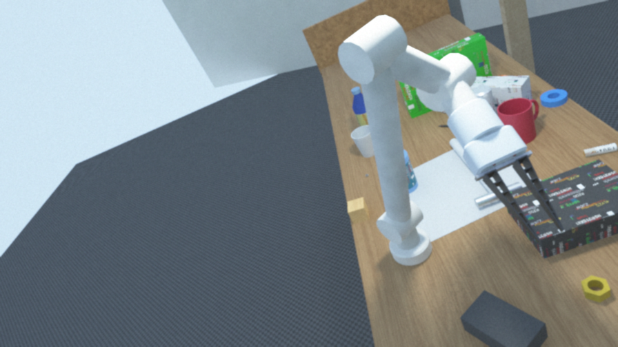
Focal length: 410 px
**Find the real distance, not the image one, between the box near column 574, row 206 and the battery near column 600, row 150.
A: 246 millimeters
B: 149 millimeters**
A

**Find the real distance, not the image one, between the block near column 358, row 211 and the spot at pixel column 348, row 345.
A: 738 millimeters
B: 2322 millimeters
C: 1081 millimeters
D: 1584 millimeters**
C

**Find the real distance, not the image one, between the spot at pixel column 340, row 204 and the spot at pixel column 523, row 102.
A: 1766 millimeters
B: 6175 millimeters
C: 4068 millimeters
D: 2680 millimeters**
A

